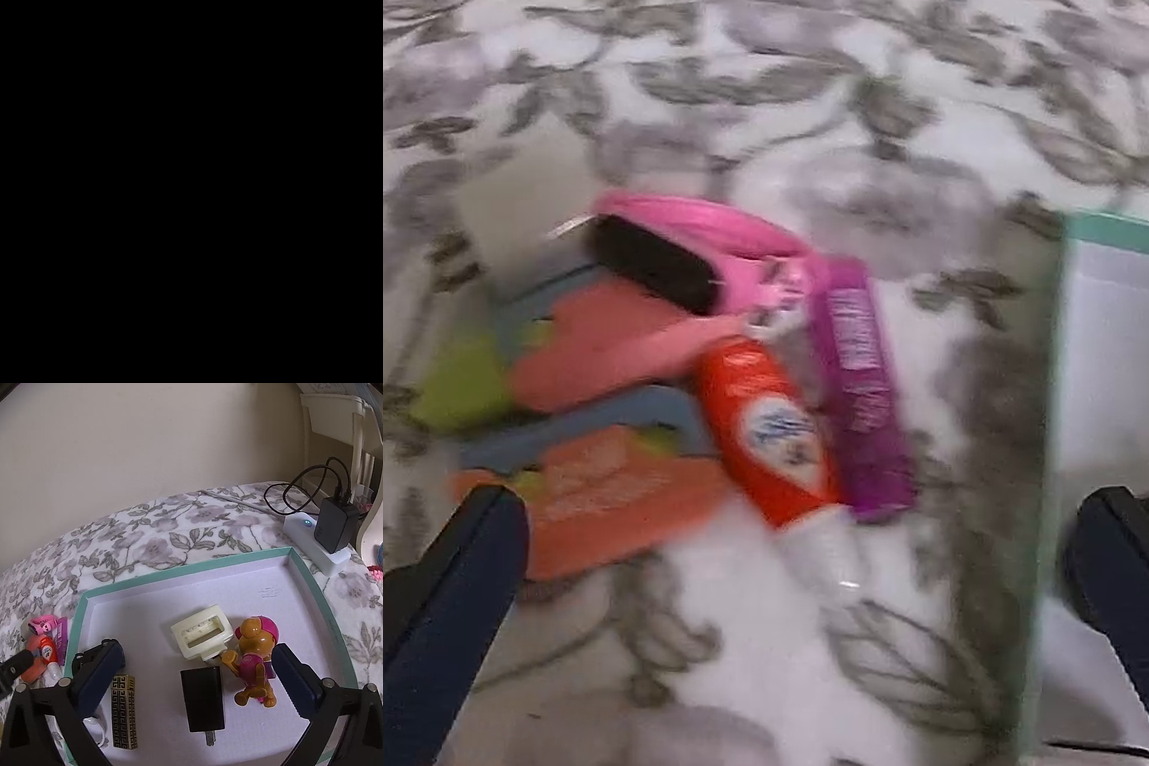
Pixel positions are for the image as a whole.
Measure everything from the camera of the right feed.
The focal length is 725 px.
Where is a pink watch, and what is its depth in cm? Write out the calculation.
Location: (684, 253)
Endpoints: (594, 215), (806, 295)
Span in the image = sqrt((806 - 594)^2 + (295 - 215)^2) = 227 px
Actual span ≈ 6.5 cm
Distance from the camera = focal length * actual span / span in the image = 725 * 6.5 / 227 = 20.8 cm
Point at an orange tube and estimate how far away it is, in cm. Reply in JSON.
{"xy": [771, 441], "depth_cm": 18.3}
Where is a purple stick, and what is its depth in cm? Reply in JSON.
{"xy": [859, 406], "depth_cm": 19.9}
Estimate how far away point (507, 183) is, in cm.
21.8
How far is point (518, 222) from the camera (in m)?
0.210
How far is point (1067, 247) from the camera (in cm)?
20.4
